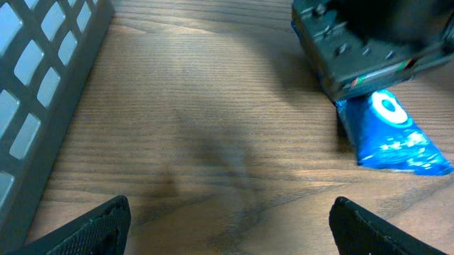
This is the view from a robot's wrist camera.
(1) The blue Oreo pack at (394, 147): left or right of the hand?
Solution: Right
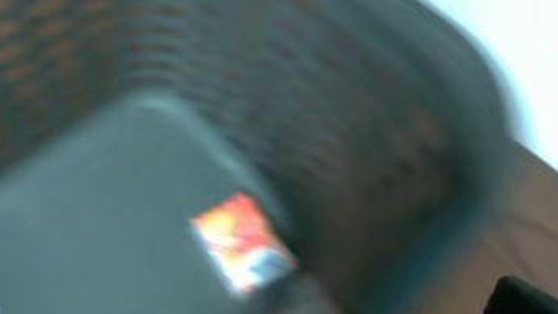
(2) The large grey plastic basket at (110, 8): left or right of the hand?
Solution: Left
